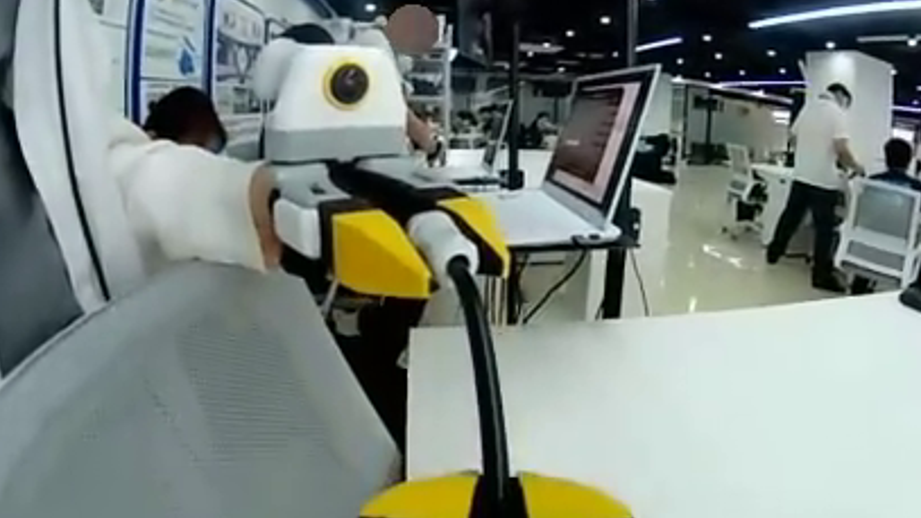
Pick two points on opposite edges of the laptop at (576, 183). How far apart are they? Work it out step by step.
Real span ≈ 27.4 cm
Opposite edges: (522, 247), (651, 97)
Span in pixels = √((651 − 522)² + (247 − 97)²) = 198 px
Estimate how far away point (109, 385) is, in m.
0.162
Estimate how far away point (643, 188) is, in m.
2.087
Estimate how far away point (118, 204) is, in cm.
23.8
